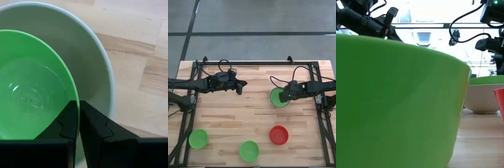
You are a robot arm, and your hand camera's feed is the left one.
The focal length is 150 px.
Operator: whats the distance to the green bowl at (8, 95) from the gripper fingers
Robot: It's 7.3 cm.
